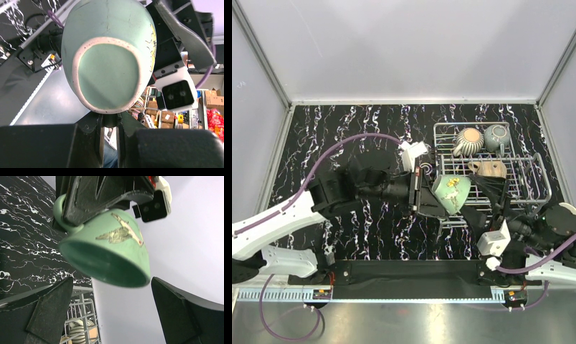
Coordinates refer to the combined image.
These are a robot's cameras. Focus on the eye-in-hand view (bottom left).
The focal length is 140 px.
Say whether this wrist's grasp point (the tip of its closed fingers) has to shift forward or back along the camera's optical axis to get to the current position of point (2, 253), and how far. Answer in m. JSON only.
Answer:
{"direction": "forward", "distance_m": 0.257}

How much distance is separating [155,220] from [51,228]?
575 millimetres

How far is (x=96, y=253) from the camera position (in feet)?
0.487

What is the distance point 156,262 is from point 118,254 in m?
0.721

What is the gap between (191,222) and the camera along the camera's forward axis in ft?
2.463

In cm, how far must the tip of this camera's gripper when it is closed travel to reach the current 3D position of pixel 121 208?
9.5

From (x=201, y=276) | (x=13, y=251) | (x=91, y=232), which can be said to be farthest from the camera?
(x=201, y=276)

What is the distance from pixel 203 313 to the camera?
63 millimetres

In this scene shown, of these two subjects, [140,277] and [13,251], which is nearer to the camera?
[140,277]

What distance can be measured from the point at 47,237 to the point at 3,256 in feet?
0.740

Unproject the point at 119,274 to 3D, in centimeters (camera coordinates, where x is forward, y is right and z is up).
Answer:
(15.6, 0.7, -1.5)

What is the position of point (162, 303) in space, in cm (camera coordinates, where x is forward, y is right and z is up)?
(11.5, 4.1, -3.5)

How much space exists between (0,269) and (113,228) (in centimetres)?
43.0

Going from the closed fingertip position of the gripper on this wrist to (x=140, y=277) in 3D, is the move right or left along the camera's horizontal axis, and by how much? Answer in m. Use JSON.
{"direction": "right", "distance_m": 0.028}

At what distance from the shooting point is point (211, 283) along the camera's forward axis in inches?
26.03

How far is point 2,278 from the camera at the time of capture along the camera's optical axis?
1.263 ft

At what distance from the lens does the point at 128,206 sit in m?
0.192

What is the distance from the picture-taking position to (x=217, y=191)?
733 mm

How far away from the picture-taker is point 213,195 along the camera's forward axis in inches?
29.05

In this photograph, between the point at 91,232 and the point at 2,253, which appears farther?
the point at 2,253

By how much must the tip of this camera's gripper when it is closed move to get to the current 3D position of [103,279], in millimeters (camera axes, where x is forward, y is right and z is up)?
(11, -10, -1)

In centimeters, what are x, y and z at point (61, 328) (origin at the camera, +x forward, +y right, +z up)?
(11.5, -4.4, -5.6)

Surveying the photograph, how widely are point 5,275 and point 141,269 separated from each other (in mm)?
444

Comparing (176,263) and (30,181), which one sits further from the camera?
(176,263)

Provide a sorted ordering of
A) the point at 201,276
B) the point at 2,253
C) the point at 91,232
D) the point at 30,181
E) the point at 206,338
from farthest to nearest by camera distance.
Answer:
1. the point at 201,276
2. the point at 30,181
3. the point at 2,253
4. the point at 91,232
5. the point at 206,338

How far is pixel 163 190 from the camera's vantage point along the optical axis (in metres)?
0.184

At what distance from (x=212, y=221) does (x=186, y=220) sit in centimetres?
12.5
